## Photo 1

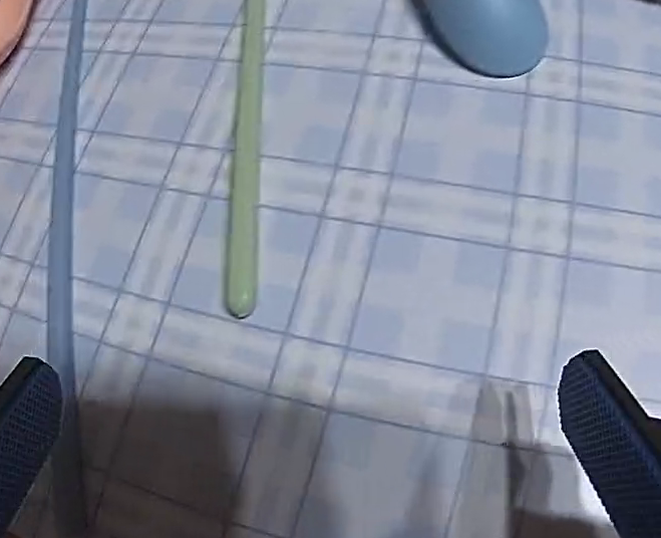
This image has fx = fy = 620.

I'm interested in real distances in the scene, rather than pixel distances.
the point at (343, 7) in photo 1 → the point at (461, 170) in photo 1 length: 0.077 m.
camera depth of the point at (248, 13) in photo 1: 0.204 m.
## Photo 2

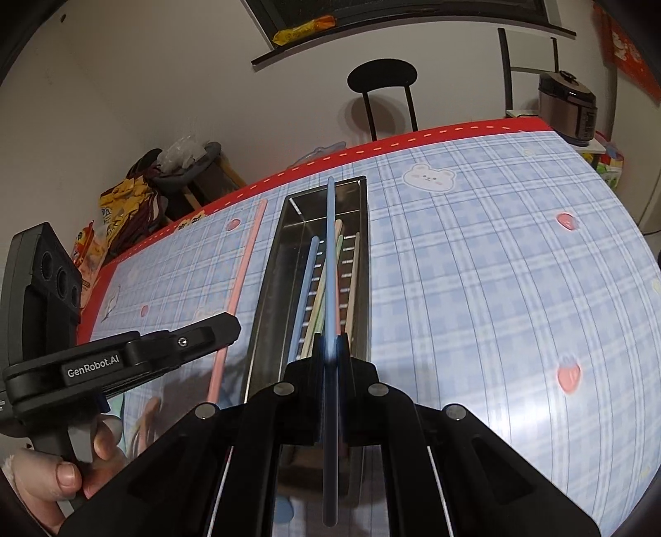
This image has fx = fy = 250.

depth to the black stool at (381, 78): 0.663 m.
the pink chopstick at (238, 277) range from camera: 0.304 m.
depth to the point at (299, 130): 1.007 m.
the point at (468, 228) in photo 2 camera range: 0.221 m.
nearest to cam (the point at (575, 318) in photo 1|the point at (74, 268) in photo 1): The point at (575, 318) in photo 1.
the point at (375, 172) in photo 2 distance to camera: 0.318 m.
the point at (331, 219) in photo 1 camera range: 0.170 m.
